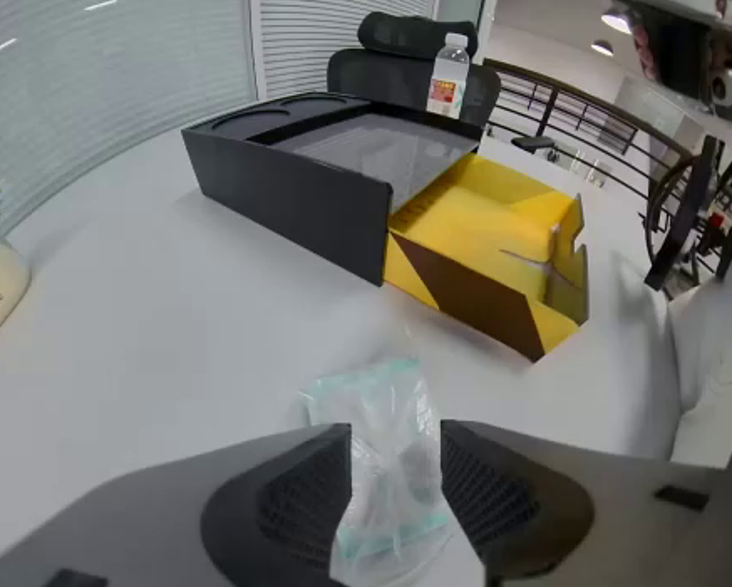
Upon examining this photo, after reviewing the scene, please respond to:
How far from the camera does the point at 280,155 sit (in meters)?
0.15

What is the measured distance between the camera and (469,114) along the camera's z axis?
0.61 metres

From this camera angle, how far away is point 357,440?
124 millimetres

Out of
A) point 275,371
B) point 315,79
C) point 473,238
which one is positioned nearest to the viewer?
point 275,371

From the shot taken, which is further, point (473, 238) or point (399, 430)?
point (473, 238)

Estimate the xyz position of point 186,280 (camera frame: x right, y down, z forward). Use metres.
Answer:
(-0.147, -0.010, 0.188)

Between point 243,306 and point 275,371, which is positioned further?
point 243,306

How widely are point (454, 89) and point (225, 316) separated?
526mm

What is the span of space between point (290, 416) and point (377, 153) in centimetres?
20.4

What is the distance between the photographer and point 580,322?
106mm

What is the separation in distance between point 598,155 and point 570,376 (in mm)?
3442

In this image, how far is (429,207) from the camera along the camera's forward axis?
24.9cm

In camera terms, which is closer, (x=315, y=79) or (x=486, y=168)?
(x=486, y=168)

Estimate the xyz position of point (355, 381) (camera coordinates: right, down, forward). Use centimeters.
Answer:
(-0.6, 5.0, 13.9)

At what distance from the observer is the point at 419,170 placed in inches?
7.14

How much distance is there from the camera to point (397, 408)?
129mm

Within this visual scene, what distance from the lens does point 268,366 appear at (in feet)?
0.48

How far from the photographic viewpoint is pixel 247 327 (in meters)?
0.16

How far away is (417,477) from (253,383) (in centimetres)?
10.5

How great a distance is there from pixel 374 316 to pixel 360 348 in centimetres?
2.6

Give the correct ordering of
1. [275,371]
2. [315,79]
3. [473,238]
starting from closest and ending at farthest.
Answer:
[275,371], [473,238], [315,79]

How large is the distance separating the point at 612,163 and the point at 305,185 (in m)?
3.60

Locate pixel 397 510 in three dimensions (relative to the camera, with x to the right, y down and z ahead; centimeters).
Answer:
(1.3, 10.5, 9.8)
